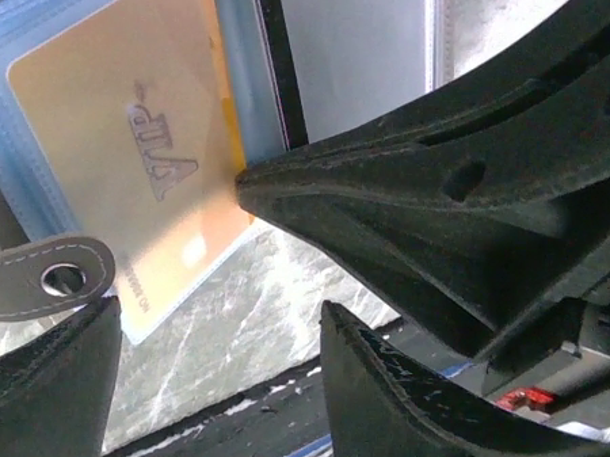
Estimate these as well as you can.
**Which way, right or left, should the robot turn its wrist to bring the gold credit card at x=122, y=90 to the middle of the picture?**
left

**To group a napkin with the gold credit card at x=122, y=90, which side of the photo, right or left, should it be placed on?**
left

